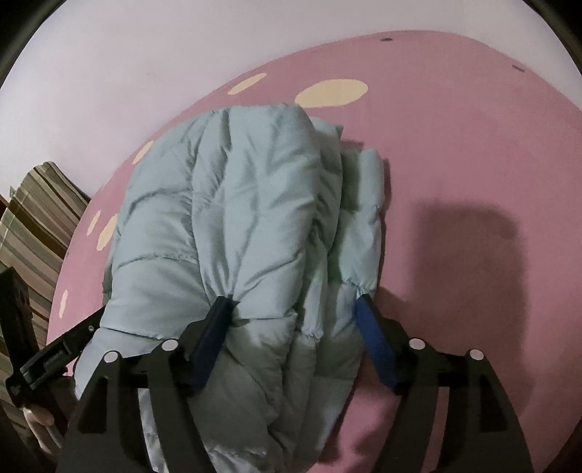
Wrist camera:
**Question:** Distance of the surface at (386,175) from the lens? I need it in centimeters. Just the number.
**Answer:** 16.6

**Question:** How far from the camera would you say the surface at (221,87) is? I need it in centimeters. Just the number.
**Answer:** 53.4

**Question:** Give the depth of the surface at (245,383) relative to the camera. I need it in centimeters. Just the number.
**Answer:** 8.1

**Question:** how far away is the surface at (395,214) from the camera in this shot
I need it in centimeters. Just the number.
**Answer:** 14.7

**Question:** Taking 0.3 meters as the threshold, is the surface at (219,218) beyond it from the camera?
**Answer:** no

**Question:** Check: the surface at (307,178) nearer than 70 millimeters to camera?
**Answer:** no

